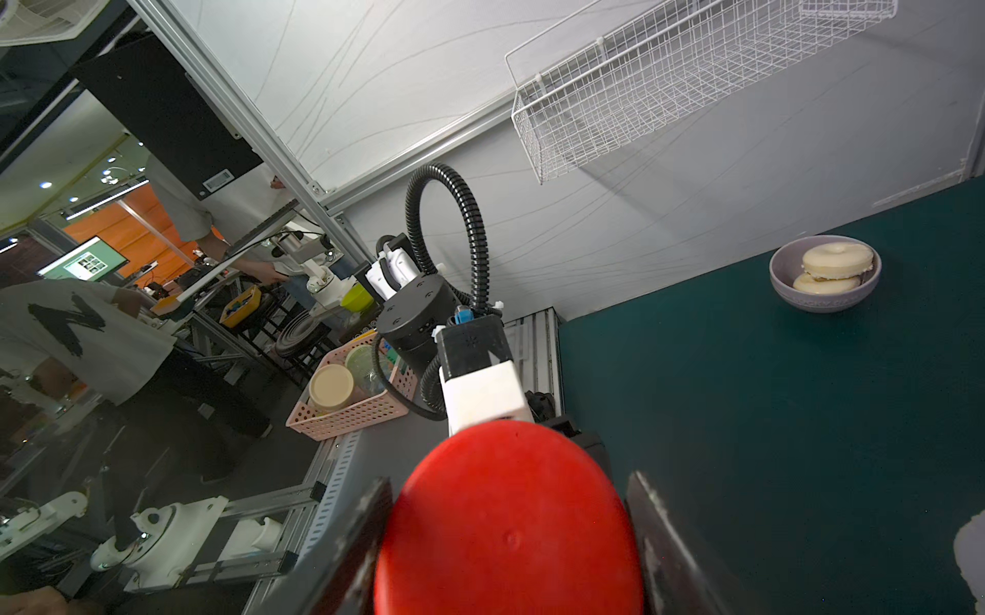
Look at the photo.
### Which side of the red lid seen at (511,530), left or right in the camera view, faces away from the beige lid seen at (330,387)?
right

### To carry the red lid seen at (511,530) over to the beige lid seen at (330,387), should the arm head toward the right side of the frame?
no

